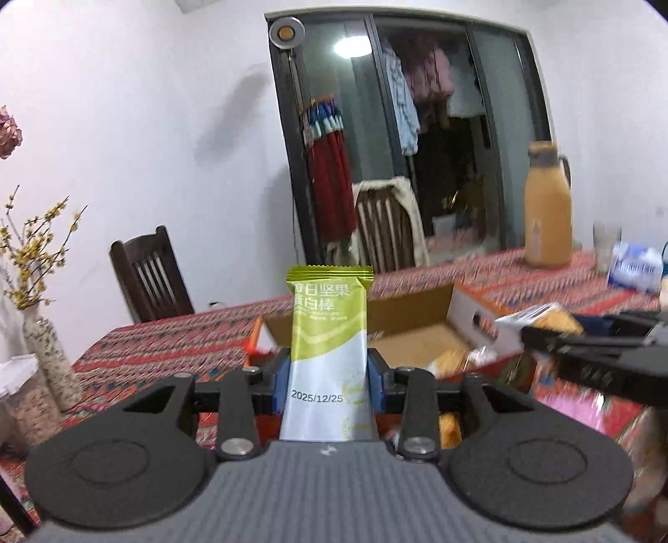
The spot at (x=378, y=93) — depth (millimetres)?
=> ~1971 millimetres
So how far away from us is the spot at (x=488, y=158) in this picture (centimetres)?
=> ~333.0 centimetres
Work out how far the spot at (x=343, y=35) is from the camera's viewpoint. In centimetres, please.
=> ~180.1 centimetres
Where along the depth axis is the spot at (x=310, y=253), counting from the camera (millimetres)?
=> ~2015 millimetres
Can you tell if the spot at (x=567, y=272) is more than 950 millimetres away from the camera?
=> no
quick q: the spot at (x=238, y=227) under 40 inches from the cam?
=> no
